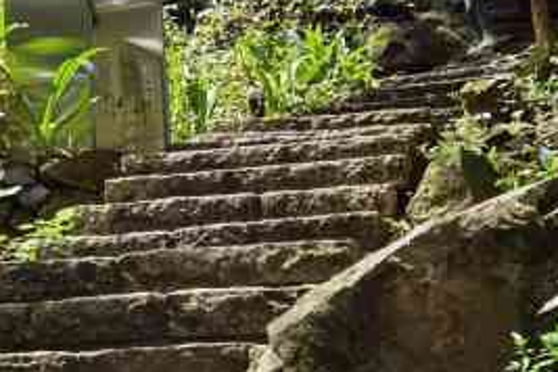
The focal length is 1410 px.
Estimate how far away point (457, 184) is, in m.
5.12
